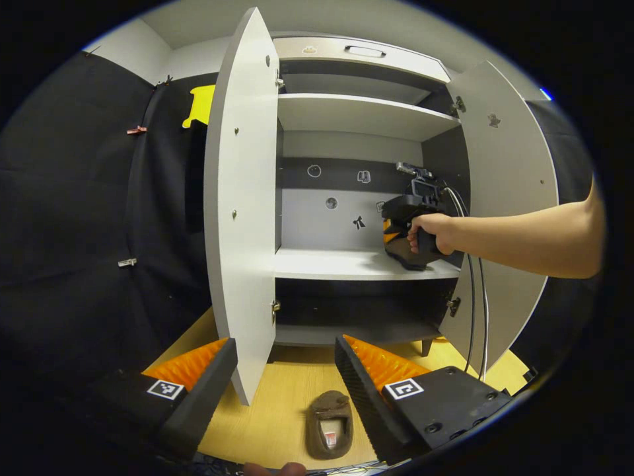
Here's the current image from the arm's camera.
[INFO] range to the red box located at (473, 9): not found
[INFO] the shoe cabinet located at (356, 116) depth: 49 centimetres
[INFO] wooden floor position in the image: (286, 396)
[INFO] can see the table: no
